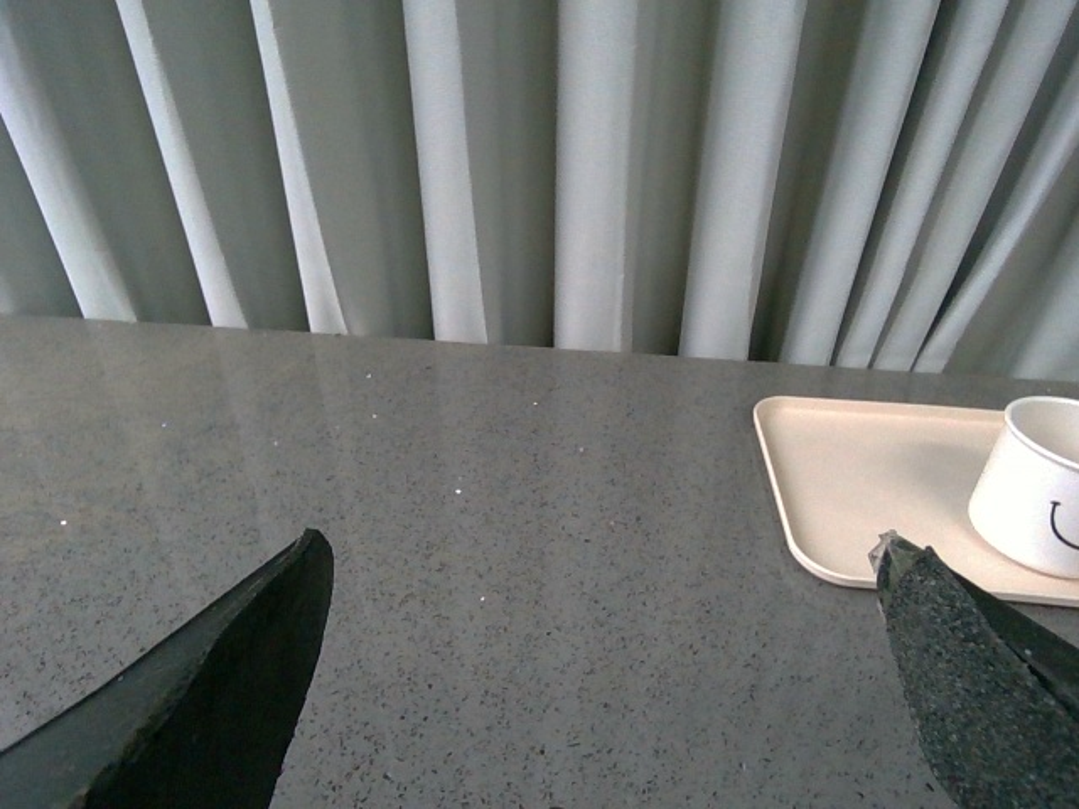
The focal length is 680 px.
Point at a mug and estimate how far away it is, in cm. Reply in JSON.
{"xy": [1024, 501], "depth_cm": 39.4}
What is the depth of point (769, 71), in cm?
53.0
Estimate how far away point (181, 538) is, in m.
0.448
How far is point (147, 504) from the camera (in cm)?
47.9
